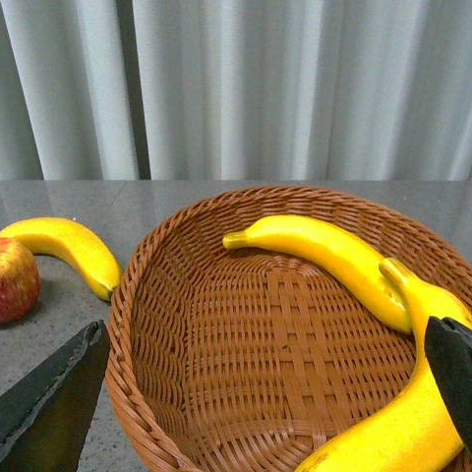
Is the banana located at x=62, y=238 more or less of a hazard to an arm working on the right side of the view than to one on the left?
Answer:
Less.
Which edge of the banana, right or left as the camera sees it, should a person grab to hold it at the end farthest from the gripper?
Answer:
Left.
